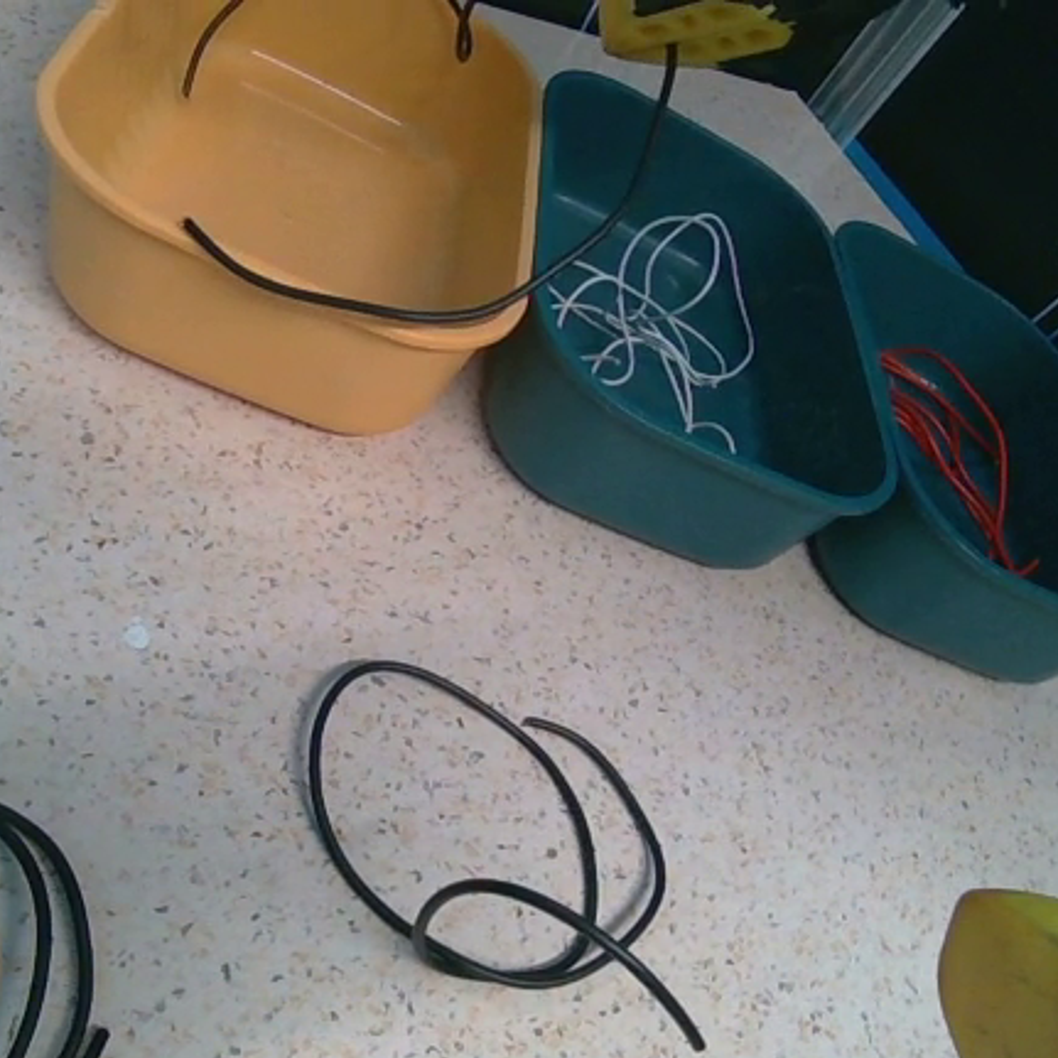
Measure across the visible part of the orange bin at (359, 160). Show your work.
True size: about 16.8 cm
Edges: (50, 217), (533, 217)
Size in pixels = 533 - 50 = 483 px
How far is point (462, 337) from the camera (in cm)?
29.6
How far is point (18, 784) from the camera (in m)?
0.234
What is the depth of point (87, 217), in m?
0.276
